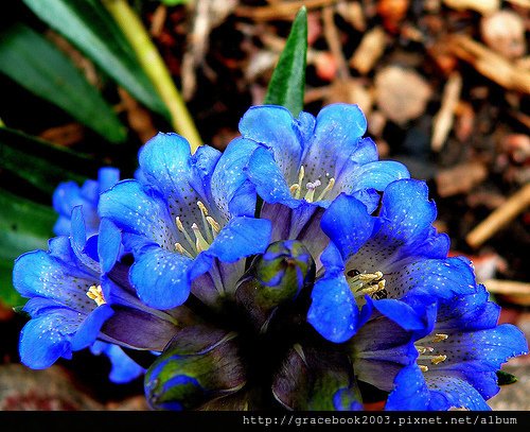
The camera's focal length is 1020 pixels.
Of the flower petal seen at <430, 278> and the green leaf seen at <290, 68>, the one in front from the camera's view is the flower petal.
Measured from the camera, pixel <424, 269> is 20.4 cm away.
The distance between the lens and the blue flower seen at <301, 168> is 22.2 cm.
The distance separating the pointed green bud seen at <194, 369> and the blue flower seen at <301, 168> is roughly 5.2 cm.
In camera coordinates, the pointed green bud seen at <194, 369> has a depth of 19.7 cm.
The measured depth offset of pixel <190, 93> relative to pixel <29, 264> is 14.1 cm.
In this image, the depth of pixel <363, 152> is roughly 21.9 cm.
